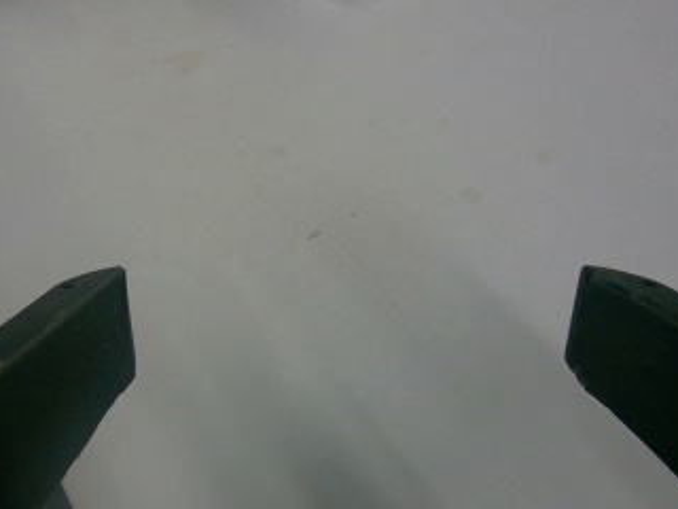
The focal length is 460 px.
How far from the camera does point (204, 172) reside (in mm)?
212

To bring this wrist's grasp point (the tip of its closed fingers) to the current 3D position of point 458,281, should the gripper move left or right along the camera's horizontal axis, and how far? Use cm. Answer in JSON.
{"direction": "right", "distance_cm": 4.5}

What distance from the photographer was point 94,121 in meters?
0.229

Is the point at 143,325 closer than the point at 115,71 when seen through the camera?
Yes

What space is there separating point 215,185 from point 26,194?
0.088 m

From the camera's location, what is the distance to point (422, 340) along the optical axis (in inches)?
6.73

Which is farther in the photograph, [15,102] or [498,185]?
[15,102]

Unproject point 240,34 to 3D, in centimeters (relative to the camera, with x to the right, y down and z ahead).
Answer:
(-5.9, -13.1, 27.1)

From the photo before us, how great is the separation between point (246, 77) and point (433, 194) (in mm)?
123

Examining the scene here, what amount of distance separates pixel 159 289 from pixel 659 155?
0.233 m

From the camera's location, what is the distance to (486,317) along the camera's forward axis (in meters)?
0.177

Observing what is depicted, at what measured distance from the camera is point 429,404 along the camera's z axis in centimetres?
15.9

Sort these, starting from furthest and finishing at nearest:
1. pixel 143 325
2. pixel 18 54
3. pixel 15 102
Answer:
pixel 18 54 → pixel 15 102 → pixel 143 325

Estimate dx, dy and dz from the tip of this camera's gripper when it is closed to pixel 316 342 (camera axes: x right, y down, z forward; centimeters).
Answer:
(-1.0, 2.6, 5.6)

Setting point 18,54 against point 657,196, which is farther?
point 18,54

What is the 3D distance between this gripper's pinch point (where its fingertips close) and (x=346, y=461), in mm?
70

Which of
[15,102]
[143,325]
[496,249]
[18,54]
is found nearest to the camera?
[143,325]

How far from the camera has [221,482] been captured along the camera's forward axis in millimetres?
143

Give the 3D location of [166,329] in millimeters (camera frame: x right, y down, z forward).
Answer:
(-65, 28, 169)

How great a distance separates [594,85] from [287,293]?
7.91 inches

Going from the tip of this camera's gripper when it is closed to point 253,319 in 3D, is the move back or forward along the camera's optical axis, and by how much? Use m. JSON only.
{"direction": "forward", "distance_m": 0.060}

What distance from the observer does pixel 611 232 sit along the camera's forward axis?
0.655 ft

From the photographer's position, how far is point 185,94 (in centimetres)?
24.1

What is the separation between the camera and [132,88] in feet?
0.798

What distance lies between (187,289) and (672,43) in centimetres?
29.8

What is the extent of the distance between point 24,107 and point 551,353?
0.277 m

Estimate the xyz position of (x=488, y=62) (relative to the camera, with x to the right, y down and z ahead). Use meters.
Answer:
(0.082, -0.107, 0.261)
